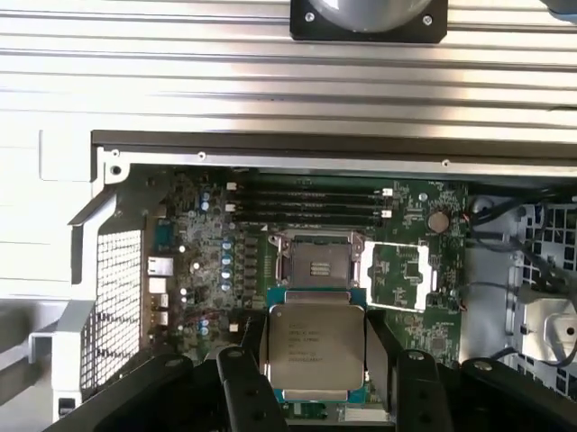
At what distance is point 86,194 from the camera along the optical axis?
207mm

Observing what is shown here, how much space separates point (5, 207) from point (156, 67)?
0.730ft

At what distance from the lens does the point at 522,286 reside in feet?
0.997

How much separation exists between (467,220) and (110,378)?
0.344 metres

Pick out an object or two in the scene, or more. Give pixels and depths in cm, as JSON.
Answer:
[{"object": "cpu", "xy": [313, 346], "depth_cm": 15.7}]

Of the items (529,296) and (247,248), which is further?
(247,248)

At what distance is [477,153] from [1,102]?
458 mm

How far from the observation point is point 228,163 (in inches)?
8.01

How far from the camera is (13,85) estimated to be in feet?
1.232

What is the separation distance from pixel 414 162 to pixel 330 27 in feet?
0.752

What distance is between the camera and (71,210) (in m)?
0.209

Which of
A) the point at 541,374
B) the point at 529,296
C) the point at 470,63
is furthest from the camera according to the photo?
the point at 470,63

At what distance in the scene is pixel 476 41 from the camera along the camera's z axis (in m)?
0.364

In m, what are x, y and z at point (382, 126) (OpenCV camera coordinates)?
(0.097, -0.098, 0.369)

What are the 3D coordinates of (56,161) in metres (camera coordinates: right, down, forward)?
(-0.135, -0.034, 0.205)

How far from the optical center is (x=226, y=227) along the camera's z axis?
0.353 metres

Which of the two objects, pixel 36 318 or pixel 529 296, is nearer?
pixel 529 296

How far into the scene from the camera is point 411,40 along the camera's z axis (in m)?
0.361
